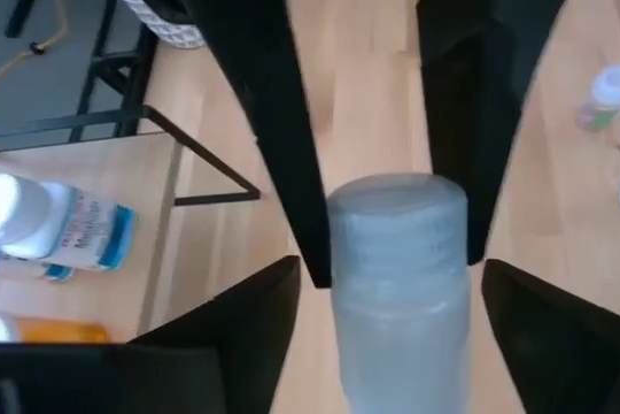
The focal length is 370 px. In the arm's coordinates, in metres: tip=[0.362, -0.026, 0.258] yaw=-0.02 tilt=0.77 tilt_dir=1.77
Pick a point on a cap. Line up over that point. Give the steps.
Cap: at (397, 213)
Where the gripper would land: (393, 275)
Error right in the image ≈ 0.007 m
Error up in the image ≈ 0.003 m
Image right, in the arm's axes = (cos(yaw), sin(yaw)) = (cos(-0.02), sin(-0.02)) = (1.000, -0.020)
Image up, in the arm's axes = (-sin(yaw), cos(yaw)) = (0.020, 1.000)
Move = error right * image right + error up * image up = 0.007 * (1.000, -0.020) + 0.003 * (0.020, 1.000) = (0.007, 0.003) m
Goal = tip + move = (0.362, -0.026) + (0.007, 0.003) = (0.369, -0.023) m
Length of the move = sqrt(0.007^2 + 0.003^2) = 0.008 m
Lined up before the move (within 0.02 m)? 0.008 < 0.02, so yes
